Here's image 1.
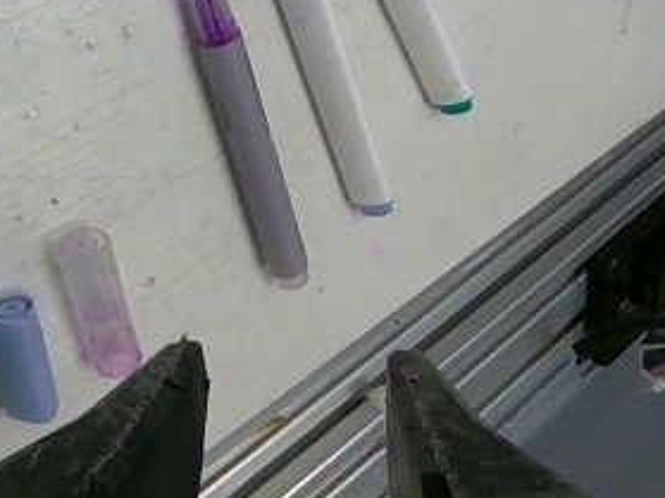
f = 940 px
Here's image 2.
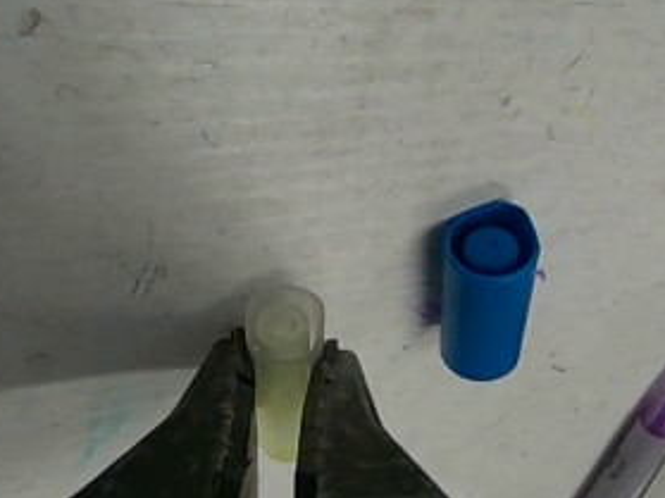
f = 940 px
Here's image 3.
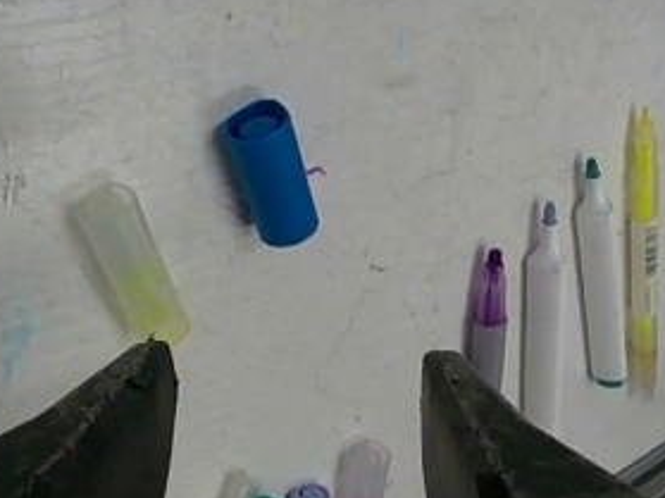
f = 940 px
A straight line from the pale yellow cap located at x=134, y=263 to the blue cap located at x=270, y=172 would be 0.035 metres long.
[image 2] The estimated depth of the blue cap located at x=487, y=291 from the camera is 0.147 metres.
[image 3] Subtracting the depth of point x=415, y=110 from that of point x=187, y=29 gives -0.054 metres.
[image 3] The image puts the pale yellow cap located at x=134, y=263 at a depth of 0.199 metres.
